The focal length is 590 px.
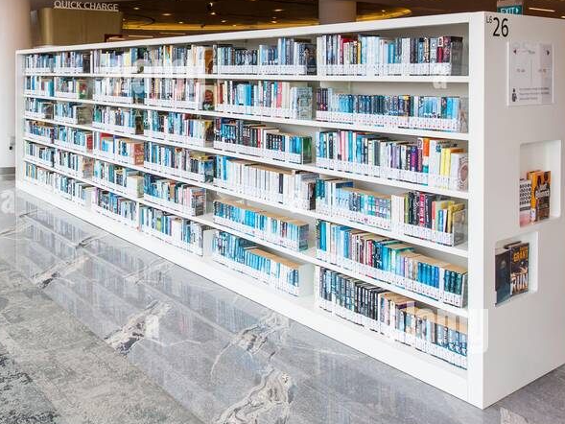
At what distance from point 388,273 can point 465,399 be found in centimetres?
77

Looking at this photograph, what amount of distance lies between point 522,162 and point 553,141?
29cm

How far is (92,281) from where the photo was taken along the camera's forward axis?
492cm

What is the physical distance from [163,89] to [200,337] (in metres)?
2.62

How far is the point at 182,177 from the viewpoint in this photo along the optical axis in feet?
18.1

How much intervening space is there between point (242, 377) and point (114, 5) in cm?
1277

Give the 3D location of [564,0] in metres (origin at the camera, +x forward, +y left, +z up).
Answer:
(14.16, -6.07, 4.77)

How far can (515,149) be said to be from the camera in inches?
144

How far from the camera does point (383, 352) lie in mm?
4032

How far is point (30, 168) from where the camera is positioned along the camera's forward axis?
8.30m

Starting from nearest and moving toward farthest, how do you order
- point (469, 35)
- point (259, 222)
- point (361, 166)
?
1. point (469, 35)
2. point (361, 166)
3. point (259, 222)

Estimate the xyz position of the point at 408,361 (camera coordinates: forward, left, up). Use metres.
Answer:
(3.91, -0.69, -0.85)

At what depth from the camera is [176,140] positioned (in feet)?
18.1

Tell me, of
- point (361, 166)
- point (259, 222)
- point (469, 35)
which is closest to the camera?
point (469, 35)

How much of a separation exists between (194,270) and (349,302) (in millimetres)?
1642

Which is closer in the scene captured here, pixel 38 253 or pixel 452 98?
pixel 452 98

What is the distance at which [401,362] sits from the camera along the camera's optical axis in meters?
3.95

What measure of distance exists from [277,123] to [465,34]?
1.59m

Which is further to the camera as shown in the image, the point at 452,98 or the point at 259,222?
the point at 259,222

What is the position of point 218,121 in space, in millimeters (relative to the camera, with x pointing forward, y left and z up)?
(5246, 585, 814)

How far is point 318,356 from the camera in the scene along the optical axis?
400cm

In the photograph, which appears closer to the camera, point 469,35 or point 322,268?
point 469,35

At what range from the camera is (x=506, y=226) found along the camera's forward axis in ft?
12.1
